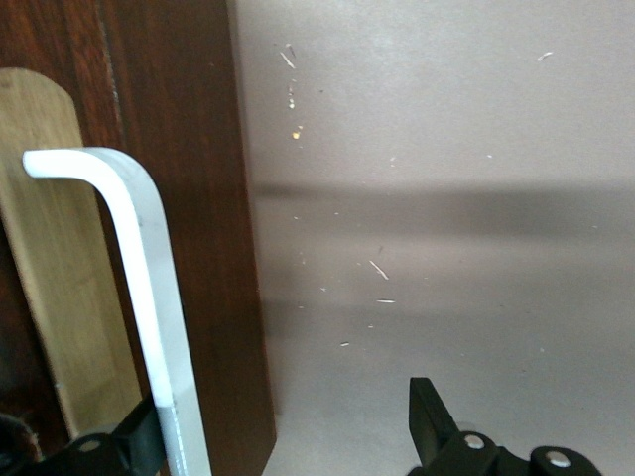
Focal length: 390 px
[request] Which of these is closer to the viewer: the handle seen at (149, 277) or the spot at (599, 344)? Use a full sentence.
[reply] Between the handle seen at (149, 277) and the spot at (599, 344), the one more in the foreground is the handle seen at (149, 277).
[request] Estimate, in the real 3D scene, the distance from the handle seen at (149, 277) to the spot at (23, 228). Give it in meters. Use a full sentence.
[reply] The handle seen at (149, 277) and the spot at (23, 228) sit about 0.040 metres from each other.
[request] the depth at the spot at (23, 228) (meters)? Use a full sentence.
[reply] The distance between the lens and the spot at (23, 228) is 0.114 metres.
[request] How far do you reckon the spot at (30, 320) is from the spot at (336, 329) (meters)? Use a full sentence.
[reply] Taking depth into account, the spot at (30, 320) and the spot at (336, 329) are 0.193 metres apart.
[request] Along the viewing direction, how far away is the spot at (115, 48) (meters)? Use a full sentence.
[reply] The spot at (115, 48) has a depth from the camera of 0.135 metres.
